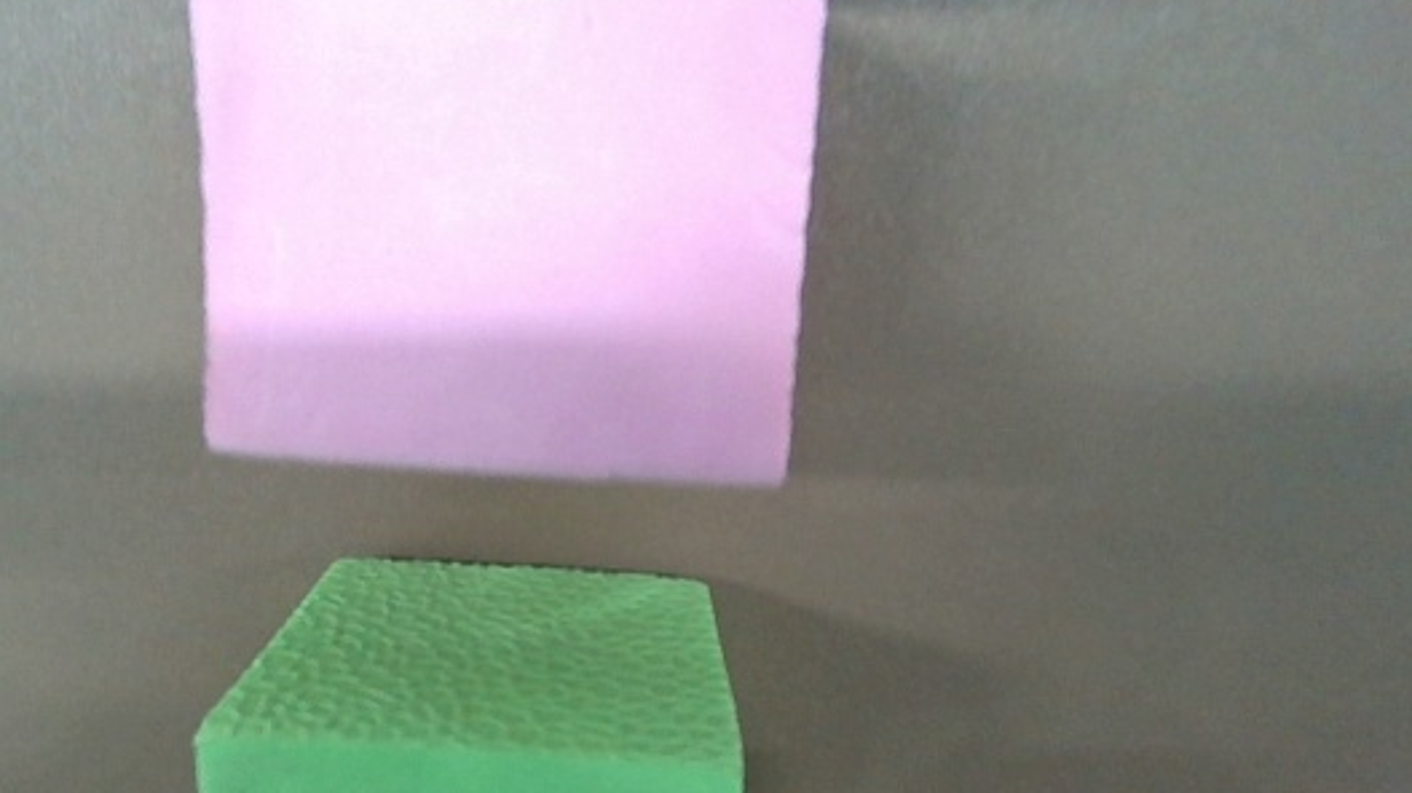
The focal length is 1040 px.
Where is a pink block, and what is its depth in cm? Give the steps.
Pixel: (510, 84)
Edge pixels: (203, 151), (811, 177)
Apparent size = sqrt((811 - 203)**2 + (177 - 151)**2) = 609 px
Real size ~ 5.9 cm
Depth = focal length * real size / apparent size = 1040 * 5.9 / 609 = 10.1 cm
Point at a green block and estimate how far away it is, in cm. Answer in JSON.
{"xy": [475, 775], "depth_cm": 11.1}
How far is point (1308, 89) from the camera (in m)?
0.147
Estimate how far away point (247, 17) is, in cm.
9.8
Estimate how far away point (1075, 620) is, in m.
0.166
